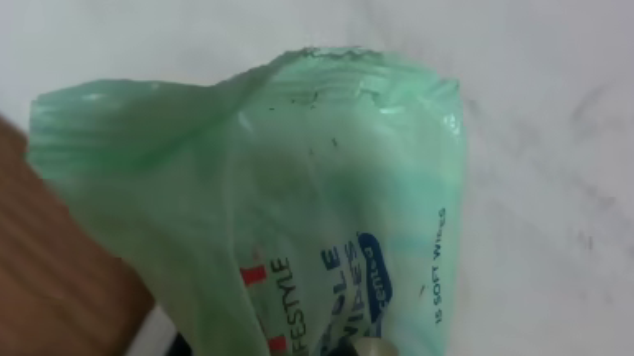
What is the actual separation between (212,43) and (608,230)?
13.1 cm

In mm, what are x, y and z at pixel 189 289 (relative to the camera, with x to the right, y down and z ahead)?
(-17, 15, 68)

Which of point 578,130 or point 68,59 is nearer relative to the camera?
point 578,130

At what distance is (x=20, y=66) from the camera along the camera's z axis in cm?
18.5

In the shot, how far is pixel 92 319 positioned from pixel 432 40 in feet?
0.515

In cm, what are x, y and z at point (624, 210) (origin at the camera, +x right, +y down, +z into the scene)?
(8.8, 0.9, 15.9)

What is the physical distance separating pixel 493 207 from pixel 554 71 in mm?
46

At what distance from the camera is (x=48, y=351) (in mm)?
181

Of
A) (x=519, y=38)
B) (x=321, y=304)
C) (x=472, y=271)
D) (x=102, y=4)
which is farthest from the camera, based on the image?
(x=472, y=271)

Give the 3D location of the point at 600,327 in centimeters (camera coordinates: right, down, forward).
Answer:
(9.5, 5.0, 18.6)

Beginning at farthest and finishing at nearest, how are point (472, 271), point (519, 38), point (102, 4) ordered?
point (472, 271) → point (102, 4) → point (519, 38)

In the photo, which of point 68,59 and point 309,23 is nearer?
point 309,23

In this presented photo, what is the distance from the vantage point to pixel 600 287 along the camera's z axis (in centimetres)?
17.7

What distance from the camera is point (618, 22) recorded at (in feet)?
0.430

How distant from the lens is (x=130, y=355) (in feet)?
0.640

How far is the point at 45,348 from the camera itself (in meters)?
0.181

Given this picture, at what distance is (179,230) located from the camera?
0.068m

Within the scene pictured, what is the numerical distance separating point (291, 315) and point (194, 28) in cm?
11.1

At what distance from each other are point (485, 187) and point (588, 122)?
0.111 ft

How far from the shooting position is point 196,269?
0.068m

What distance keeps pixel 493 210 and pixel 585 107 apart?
41mm

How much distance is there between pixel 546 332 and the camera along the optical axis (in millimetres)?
194

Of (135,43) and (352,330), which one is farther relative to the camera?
(135,43)
